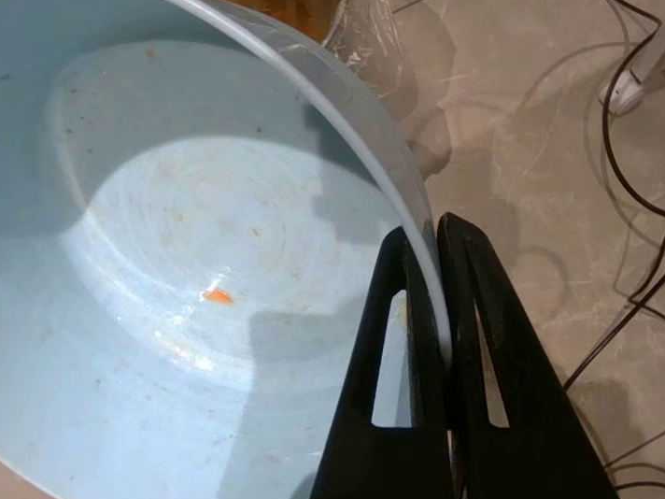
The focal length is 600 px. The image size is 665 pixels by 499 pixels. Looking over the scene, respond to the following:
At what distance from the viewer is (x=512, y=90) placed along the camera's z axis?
734mm

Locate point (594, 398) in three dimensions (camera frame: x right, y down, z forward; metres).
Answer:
(0.284, 0.162, 0.623)

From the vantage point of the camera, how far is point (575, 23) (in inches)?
29.57

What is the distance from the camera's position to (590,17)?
0.751 m

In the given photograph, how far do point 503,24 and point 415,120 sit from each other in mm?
178

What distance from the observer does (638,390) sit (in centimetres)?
62.1

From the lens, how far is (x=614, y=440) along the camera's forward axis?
612mm

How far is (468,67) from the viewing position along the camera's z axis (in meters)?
0.749

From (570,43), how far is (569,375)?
0.418 m

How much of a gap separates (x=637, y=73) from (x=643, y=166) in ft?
0.357

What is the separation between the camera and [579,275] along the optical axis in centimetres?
65.9

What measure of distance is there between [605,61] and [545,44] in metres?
0.078

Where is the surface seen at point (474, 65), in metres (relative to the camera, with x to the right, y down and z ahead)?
(0.181, -0.231, 0.748)

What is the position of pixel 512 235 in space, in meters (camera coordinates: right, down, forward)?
(0.209, -0.015, 0.681)

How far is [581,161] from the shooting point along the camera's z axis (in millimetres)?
697

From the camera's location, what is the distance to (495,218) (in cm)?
69.0
